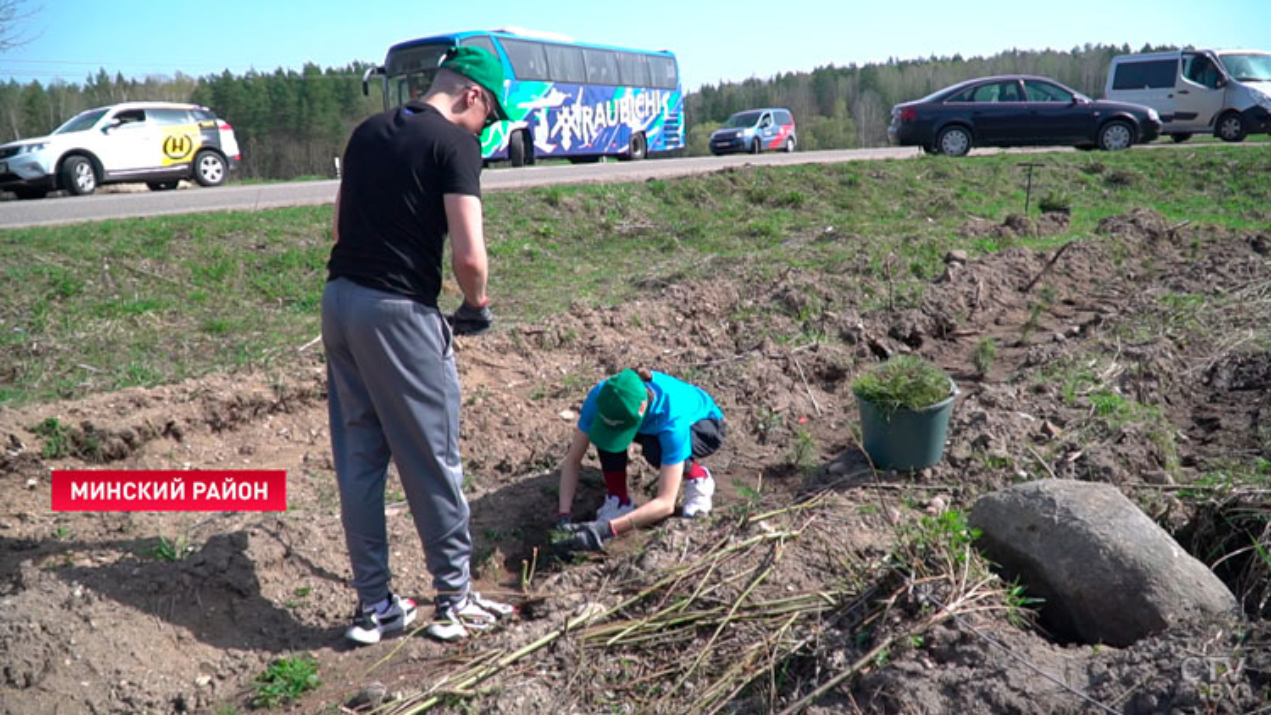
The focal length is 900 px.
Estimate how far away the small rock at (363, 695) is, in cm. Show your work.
Edge pixels: (344, 705), (388, 690)
Real span ≈ 14.9 cm
Span in the image = √((388 - 344)² + (705 - 690)²) = 46 px
Distance from the camera = focal length · real span / span in the image = 900 · 14.9 / 46 = 291.5 cm
